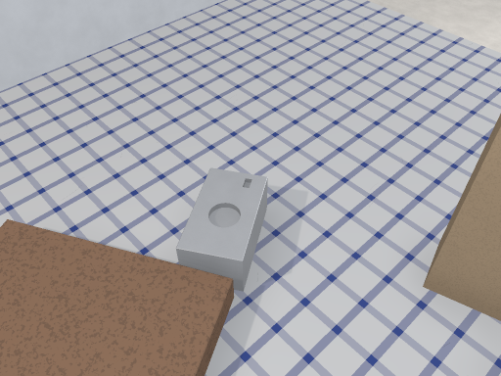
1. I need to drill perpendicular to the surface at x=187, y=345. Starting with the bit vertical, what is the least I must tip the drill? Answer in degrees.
0°.
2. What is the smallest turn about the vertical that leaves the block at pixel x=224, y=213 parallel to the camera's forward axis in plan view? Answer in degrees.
14°.
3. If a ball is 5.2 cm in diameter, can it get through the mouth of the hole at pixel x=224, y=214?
No.
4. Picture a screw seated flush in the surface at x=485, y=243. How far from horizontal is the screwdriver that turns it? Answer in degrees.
0°.
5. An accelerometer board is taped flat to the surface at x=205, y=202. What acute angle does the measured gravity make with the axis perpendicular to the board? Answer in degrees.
0°.
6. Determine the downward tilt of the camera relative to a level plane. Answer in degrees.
46°.
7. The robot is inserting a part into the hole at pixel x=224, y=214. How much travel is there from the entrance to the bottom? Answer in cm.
0.6 cm.
